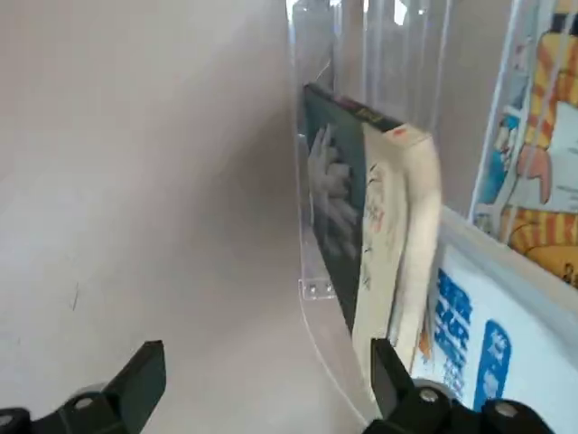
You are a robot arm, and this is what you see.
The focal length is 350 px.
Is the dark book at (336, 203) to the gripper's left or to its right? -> right
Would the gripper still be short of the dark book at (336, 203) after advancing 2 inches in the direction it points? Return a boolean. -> true
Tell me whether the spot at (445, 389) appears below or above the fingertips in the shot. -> below
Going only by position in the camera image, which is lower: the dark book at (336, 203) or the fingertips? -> the fingertips
